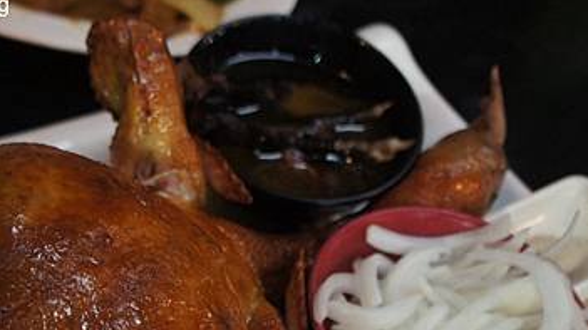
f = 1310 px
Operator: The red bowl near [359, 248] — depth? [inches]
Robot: 20.5in
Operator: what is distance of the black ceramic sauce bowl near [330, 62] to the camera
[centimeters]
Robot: 59.1cm
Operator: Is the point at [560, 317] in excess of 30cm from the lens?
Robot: yes
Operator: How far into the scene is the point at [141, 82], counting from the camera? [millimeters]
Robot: 495mm
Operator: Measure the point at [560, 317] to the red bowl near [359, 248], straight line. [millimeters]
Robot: 83mm
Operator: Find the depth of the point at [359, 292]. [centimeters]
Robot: 50.0cm
